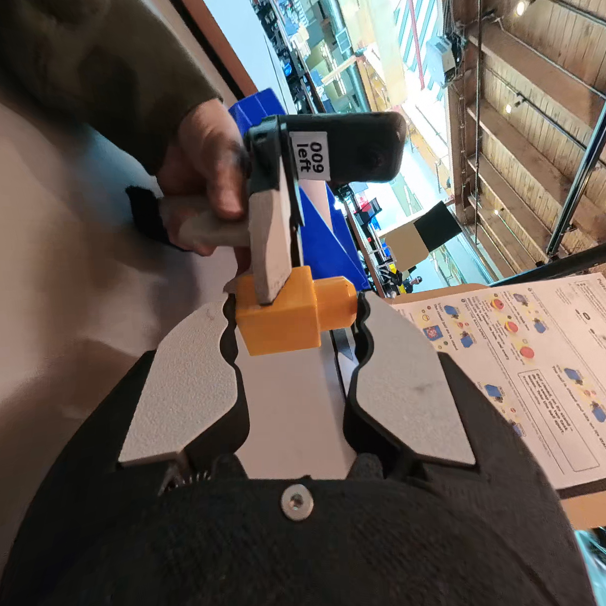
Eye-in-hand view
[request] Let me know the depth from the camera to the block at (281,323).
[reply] 12.6 cm
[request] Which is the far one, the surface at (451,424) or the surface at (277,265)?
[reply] the surface at (277,265)
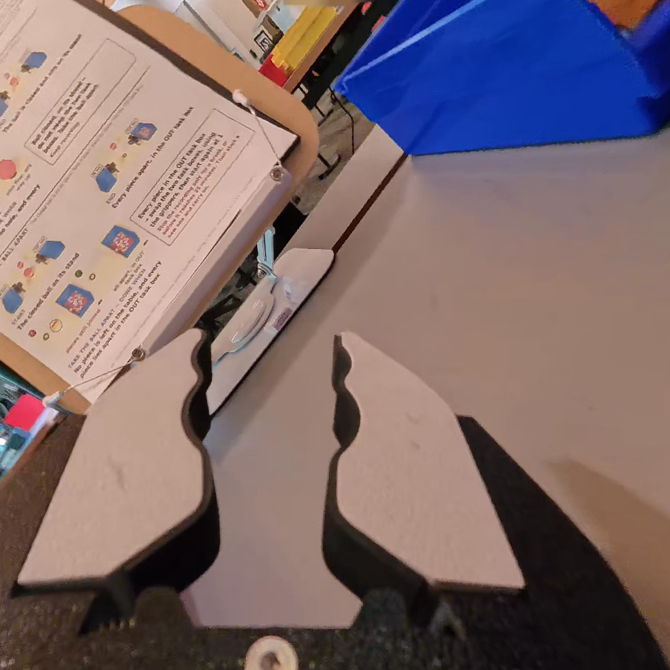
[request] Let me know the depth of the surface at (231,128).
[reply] 38.4 cm
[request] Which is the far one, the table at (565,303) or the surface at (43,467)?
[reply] the table at (565,303)
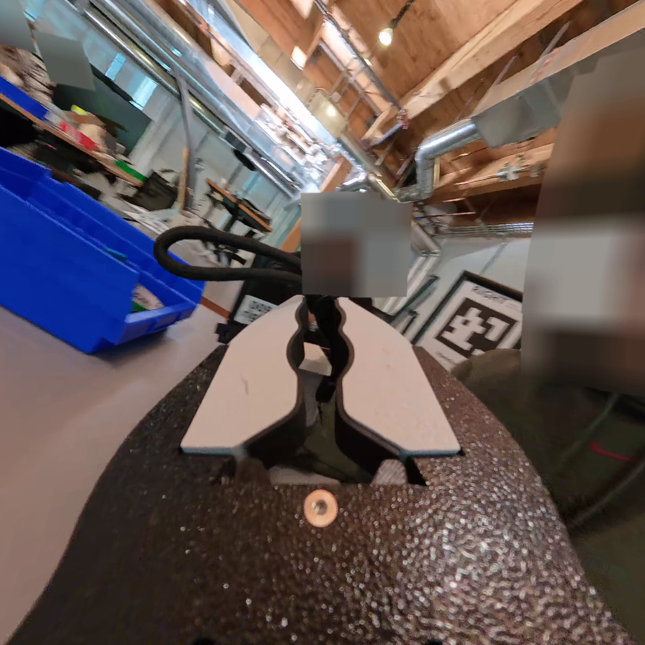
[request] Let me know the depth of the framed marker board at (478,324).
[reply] 74.3 cm
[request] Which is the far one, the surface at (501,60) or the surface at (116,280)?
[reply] the surface at (501,60)
